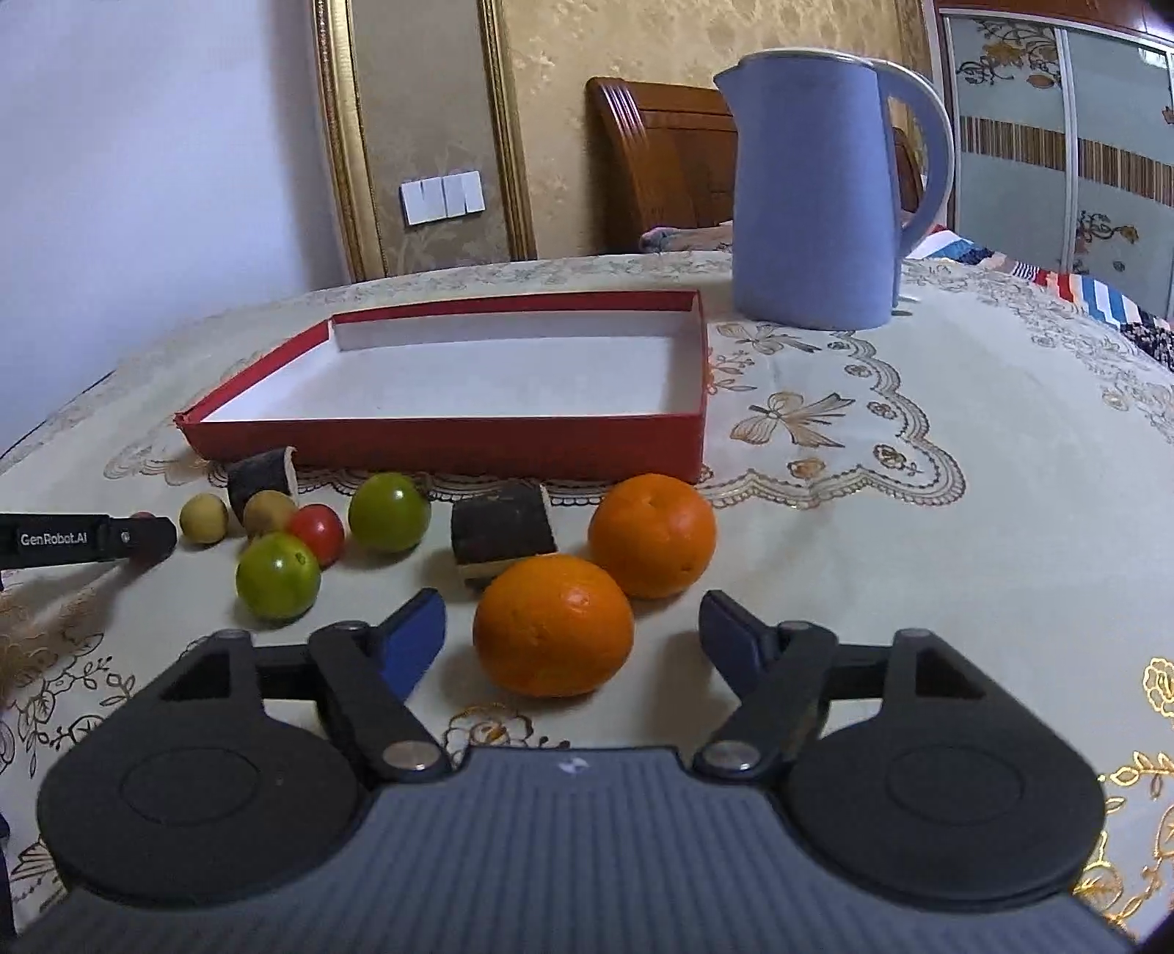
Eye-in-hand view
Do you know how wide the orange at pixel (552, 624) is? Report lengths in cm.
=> 4.2 centimetres.
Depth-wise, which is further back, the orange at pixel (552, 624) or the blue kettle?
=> The blue kettle.
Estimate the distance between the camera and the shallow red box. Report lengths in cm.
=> 33.0 centimetres.
